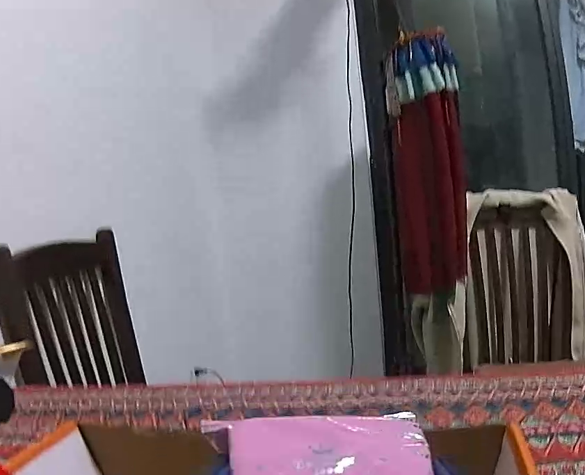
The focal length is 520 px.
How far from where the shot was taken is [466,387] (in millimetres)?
542

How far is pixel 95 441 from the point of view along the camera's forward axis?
1.198 feet

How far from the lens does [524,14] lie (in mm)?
1839

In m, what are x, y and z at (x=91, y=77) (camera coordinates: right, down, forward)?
(-0.525, -0.439, 1.251)

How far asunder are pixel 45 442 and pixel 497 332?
4.627 feet

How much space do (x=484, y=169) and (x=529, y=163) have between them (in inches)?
7.11

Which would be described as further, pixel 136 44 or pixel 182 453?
pixel 136 44

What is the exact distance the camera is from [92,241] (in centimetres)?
121.5

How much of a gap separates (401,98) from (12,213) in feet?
3.491

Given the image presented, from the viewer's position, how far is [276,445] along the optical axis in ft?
0.415

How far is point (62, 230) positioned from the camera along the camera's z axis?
110.7 centimetres

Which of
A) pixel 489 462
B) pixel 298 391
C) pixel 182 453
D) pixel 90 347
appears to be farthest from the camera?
pixel 90 347

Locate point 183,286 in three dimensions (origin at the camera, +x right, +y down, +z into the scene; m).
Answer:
(-0.356, 0.152, 1.669)

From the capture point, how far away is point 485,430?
0.287 meters

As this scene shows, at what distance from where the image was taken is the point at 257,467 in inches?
4.71

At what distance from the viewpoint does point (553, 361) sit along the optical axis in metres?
1.412

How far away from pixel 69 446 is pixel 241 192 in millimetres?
1633

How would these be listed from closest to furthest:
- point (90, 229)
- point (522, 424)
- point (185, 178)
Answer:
point (522, 424) < point (90, 229) < point (185, 178)

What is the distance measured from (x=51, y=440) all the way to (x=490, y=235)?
140.6cm

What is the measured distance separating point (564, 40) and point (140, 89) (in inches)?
71.00

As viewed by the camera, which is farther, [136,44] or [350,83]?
[350,83]

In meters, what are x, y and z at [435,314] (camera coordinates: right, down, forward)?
(0.421, 0.220, 1.480)

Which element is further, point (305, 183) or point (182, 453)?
point (305, 183)
